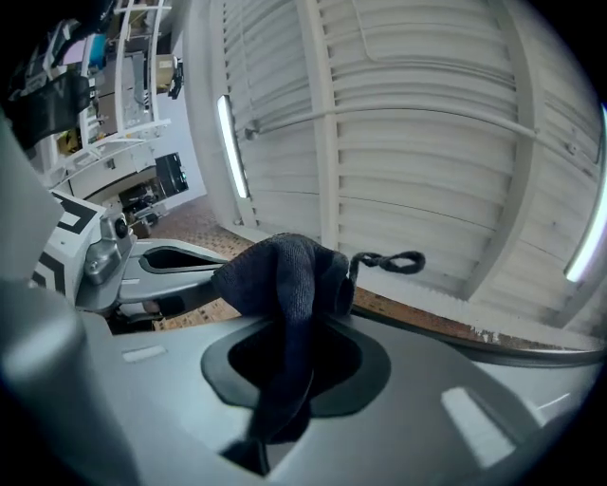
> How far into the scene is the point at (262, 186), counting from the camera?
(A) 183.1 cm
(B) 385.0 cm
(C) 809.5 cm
A
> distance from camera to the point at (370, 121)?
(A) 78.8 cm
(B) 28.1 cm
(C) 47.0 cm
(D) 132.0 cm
A
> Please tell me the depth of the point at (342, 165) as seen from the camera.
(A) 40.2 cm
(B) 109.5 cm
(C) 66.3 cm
B
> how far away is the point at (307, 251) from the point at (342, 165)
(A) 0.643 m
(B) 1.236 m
B
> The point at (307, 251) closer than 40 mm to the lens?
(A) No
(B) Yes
A
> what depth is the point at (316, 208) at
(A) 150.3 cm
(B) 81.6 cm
A
